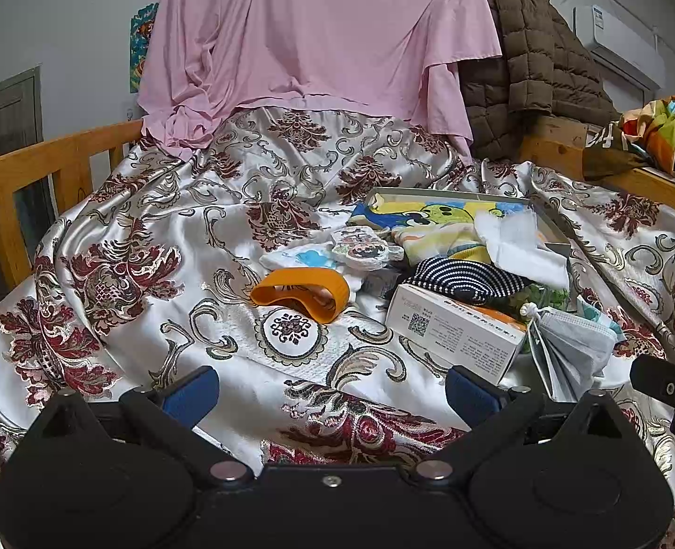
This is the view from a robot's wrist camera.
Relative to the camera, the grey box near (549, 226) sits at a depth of 57 centimetres.
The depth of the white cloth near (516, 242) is 36 centimetres.
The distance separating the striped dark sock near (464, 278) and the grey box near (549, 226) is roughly 36 centimetres.
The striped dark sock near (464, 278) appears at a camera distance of 35 centimetres.
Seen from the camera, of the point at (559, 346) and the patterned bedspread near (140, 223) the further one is the patterned bedspread near (140, 223).
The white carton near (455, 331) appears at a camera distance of 30 centimetres.
